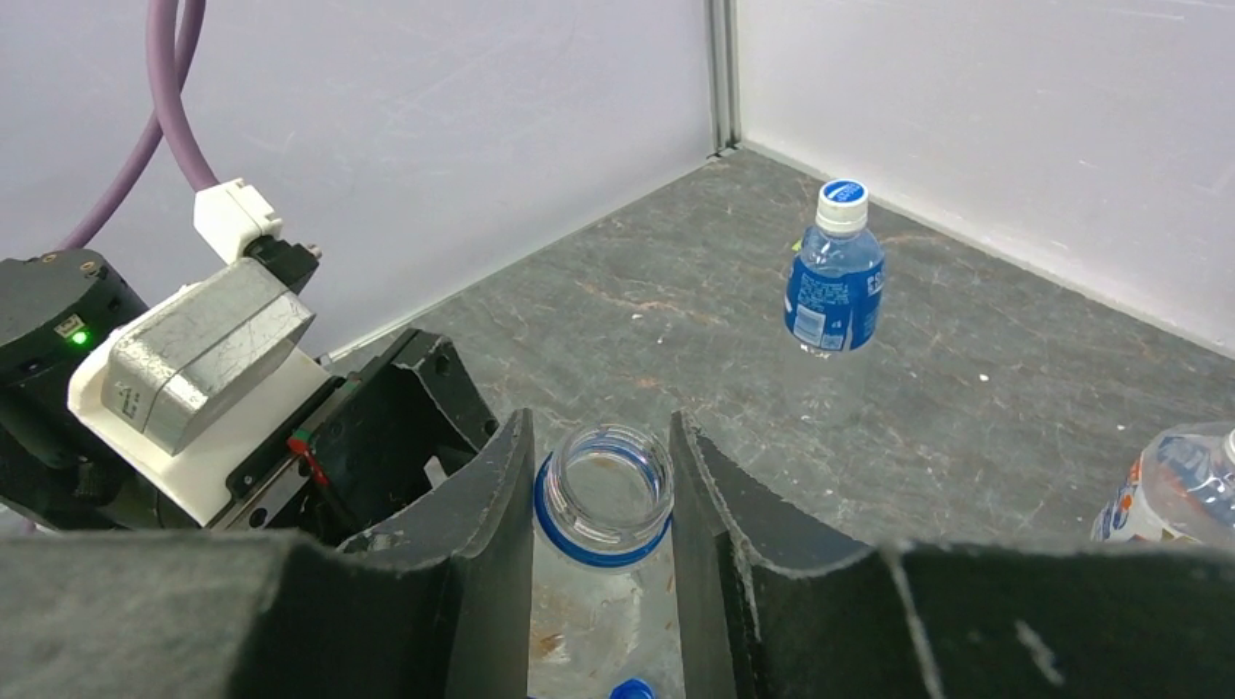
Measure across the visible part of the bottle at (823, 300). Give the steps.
Physical size ≈ 6.2 cm
Endpoints: (786, 294), (878, 309)
Apparent size = √((878 − 786)² + (309 − 294)²) = 93 px
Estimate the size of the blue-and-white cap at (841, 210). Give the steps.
Physical size ≈ 3.4 cm
Endpoints: (841, 179), (841, 235)
Apparent size = 235 − 179 = 56 px
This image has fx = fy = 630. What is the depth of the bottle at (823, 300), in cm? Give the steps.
Depth = focal length × physical size ÷ apparent size = 630 × 6.2 ÷ 93 = 42.0 cm
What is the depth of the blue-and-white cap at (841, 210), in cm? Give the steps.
Depth = focal length × physical size ÷ apparent size = 630 × 3.4 ÷ 56 = 38.2 cm
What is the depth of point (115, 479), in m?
0.23
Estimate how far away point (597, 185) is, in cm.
87.1
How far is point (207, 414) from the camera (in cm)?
16.3
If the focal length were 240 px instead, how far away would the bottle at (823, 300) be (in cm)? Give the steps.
Depth = focal length × physical size ÷ apparent size = 240 × 6.2 ÷ 93 = 16.0 cm
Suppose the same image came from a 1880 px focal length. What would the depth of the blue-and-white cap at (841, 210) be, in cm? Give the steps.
Depth = focal length × physical size ÷ apparent size = 1880 × 3.4 ÷ 56 = 114.1 cm
